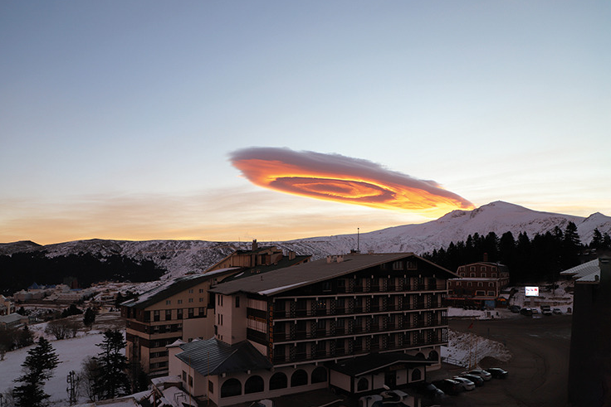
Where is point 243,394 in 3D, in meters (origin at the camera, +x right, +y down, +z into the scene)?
(-6.29, 19.58, 43.86)

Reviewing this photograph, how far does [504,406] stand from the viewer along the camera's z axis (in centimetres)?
4365

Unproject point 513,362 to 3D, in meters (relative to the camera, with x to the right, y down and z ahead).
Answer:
(28.31, 21.81, 58.90)

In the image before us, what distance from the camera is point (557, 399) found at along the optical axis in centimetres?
4342

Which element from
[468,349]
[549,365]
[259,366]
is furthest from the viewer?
[468,349]

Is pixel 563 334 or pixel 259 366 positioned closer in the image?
pixel 259 366

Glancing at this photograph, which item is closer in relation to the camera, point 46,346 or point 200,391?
point 200,391

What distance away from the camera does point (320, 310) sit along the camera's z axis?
1910 inches

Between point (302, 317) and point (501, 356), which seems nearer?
point (302, 317)

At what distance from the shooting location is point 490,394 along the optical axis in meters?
47.5

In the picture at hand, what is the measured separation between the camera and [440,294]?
191ft

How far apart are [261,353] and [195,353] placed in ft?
28.6

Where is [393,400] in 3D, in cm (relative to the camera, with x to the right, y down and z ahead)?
(877, 1988, 4329)

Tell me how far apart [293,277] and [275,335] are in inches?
400

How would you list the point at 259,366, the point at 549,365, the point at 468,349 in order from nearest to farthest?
the point at 259,366 < the point at 549,365 < the point at 468,349

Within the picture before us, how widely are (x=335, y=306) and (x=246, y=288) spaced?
35.3ft

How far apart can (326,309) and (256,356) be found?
9.23 metres

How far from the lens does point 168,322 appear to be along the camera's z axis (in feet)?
253

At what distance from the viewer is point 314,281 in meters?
47.4

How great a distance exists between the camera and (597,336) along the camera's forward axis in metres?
34.8

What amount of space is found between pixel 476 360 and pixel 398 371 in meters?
19.7

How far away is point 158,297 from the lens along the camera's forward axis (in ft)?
254

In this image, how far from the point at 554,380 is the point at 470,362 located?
11469 millimetres
